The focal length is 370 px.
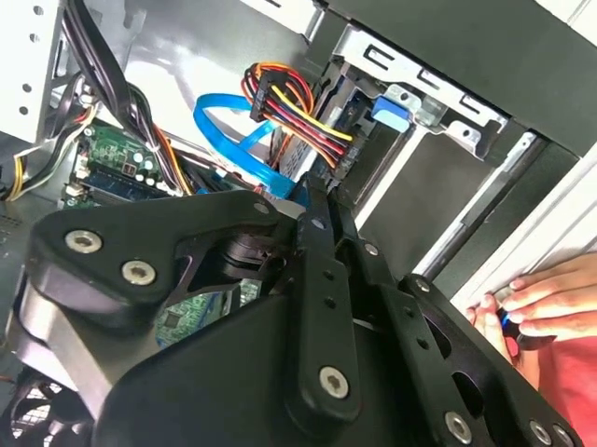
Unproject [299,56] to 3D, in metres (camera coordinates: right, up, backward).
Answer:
(0.002, 0.133, -0.298)

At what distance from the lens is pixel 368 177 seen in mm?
187

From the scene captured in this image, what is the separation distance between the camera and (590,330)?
0.375 m

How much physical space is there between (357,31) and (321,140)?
4.9 centimetres

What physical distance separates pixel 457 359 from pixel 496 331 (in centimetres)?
37.8

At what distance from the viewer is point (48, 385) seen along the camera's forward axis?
1.130ft

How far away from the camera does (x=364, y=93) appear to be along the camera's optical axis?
0.168 meters

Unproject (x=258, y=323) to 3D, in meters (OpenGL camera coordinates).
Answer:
(-0.008, -0.022, -0.079)

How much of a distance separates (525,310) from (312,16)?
0.407 m

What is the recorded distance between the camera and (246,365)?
0.225ft

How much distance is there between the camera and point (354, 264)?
4.90 inches

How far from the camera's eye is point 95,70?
20.1cm

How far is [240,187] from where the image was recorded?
0.295m

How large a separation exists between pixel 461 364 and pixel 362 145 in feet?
0.336

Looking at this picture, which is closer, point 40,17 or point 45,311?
point 45,311

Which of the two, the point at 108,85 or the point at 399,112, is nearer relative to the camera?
the point at 399,112

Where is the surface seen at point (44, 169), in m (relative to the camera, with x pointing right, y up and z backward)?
(-0.214, 0.044, -0.310)

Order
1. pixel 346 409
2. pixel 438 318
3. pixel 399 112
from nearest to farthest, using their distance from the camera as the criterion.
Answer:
pixel 346 409
pixel 438 318
pixel 399 112

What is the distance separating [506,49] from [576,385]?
64.3cm

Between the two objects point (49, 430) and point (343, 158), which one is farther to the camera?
point (49, 430)

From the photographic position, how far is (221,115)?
12.57 inches

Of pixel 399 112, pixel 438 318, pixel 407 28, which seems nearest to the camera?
pixel 438 318
